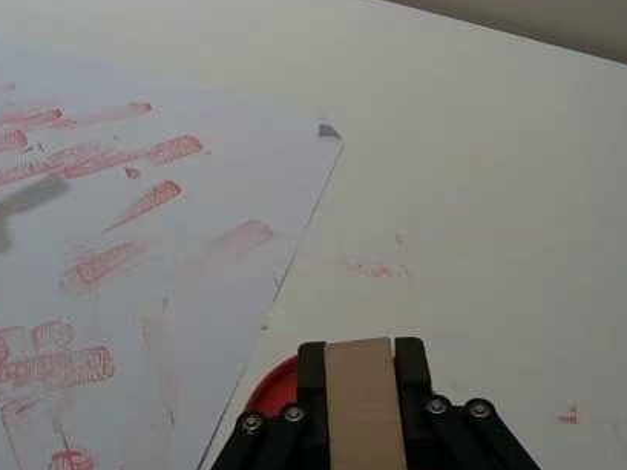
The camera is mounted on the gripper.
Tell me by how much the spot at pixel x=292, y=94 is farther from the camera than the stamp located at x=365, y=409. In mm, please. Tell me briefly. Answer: by 140 mm
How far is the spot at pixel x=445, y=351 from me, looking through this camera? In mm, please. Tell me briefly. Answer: 211 mm, roughly.
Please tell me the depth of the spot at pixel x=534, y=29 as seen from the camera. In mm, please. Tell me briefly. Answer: Roughly 325 mm from the viewpoint.
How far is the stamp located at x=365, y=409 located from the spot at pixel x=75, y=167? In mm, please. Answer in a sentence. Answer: My estimate is 175 mm.
